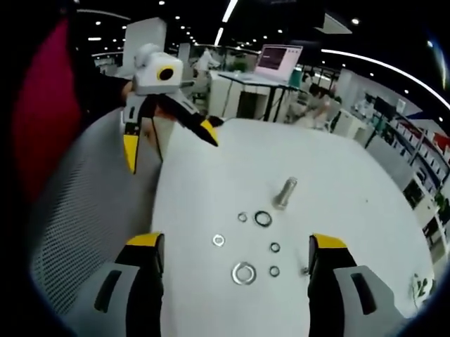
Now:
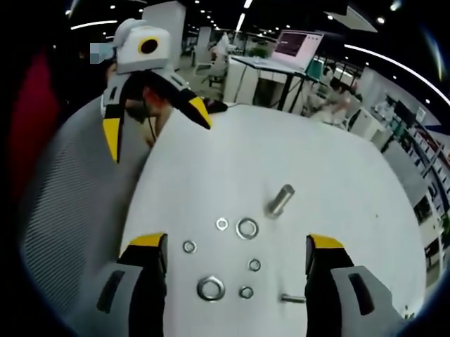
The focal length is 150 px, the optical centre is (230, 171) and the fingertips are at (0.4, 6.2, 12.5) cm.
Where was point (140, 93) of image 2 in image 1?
[153, 113]
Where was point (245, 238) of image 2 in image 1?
[262, 227]
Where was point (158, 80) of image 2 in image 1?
[172, 103]
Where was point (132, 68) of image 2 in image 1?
[149, 91]
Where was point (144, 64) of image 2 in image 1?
[160, 89]
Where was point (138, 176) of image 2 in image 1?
[154, 186]
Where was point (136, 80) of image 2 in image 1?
[150, 101]
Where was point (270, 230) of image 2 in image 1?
[281, 219]
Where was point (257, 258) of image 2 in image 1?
[276, 241]
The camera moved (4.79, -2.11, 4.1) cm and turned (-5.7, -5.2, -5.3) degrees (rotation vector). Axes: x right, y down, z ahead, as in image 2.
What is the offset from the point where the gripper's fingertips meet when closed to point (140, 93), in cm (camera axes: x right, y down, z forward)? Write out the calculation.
Match in image 1: (153, 113)
Lens distortion: too large to triangulate
Depth ~ 18.6 cm
Right of the camera ~ -14.5 cm
Down from the camera ~ -12.7 cm
From the fingertips = (right, down, depth) - fingertips = (-14.5, -12.7, 18.6) - (0.4, 6.2, 12.5) = (-14.9, -18.9, 6.1) cm
Would closing now pinch that exact spot? no
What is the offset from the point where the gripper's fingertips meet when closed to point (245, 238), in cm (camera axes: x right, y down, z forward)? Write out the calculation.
Match in image 1: (262, 227)
Lens distortion: small
Without the rotation = (262, 227) rotated by (5.7, 5.2, 5.3) degrees = (271, 215)
Disparity in x = 271 - 245 = 26 px
Pixels from centre = 271 - 230 = 41 px
Depth = (focal length * move right - pixels from centre * move ahead) / disparity = (150 * 4.79 - 41 * 4.1) / 26 = (718.5 - 168.1) / 26 = 550.4 / 26 = 21.2 cm
Right of the camera ~ 2.3 cm
Down from the camera ~ 10.3 cm
From the fingertips = (right, down, depth) - fingertips = (2.3, 10.3, 21.2) - (0.4, 6.2, 12.5) = (1.9, 4.1, 8.7) cm
Would closing now pinch that exact spot? no
